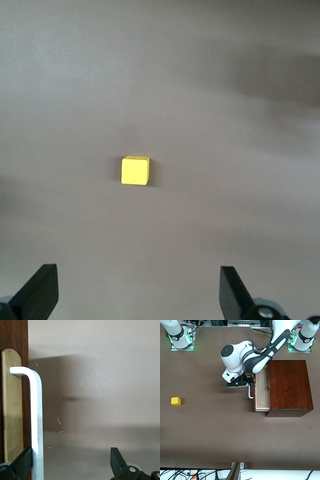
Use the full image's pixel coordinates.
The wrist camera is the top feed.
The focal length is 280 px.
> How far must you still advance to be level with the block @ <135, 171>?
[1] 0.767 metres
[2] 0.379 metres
[2]
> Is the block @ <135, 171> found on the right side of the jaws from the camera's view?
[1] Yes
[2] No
[2]
